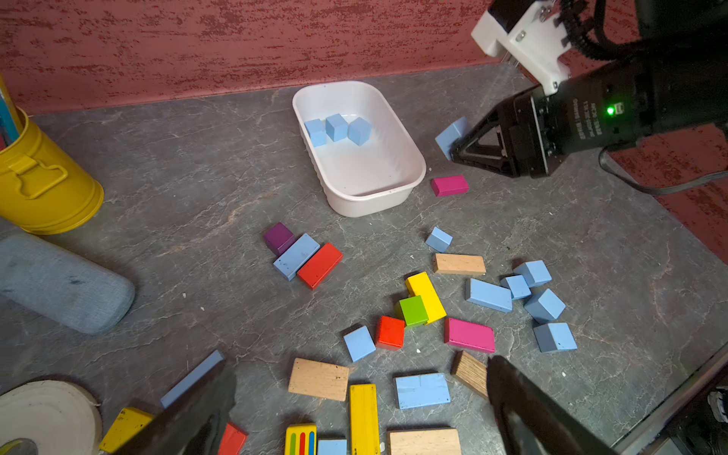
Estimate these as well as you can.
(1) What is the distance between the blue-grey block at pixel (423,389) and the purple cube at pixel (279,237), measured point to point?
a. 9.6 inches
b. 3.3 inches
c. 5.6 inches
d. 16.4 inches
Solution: a
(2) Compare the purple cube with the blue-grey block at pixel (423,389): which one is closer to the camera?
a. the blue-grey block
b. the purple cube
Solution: a
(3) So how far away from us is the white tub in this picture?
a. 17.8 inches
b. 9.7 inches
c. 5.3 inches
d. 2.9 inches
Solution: a
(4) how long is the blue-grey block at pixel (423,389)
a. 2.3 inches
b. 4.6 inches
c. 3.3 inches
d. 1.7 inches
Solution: a
